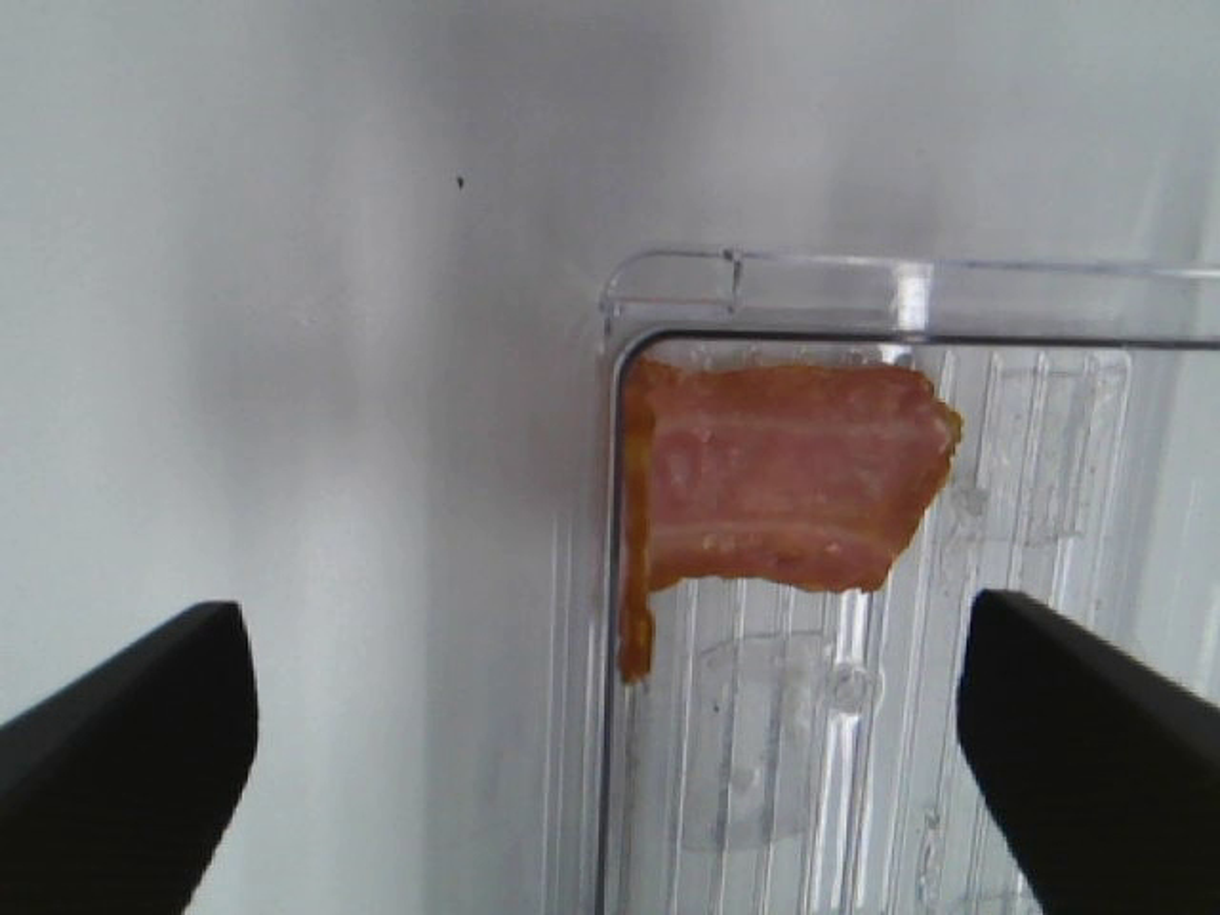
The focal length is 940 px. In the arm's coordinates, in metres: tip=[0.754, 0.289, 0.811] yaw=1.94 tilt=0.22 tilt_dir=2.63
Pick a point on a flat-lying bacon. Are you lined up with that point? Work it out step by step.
Flat-lying bacon: at (790, 475)
Going straight down, the gripper lands at: (535, 485)
Offset right in the picture ~ 0.052 m
Offset up in the picture ~ 0.002 m
Picture right, in the arm's axes = (cos(yaw), sin(yaw)) = (cos(1.94), sin(1.94)) = (-0.361, 0.933)
Picture up, in the arm's axes = (-sin(yaw), cos(yaw)) = (-0.933, -0.361)
Move = offset right * picture right + offset up * picture up = 0.052 * (-0.361, 0.933) + 0.002 * (-0.933, -0.361) = (-0.021, 0.048) m
New position = tip + move = (0.754, 0.289) + (-0.021, 0.048) = (0.733, 0.337) m
Distance to move = sqrt((-0.021)**2 + 0.048**2) = 0.052 m
Lined up (within 0.02 m)? 0.052 >= 0.02, so no
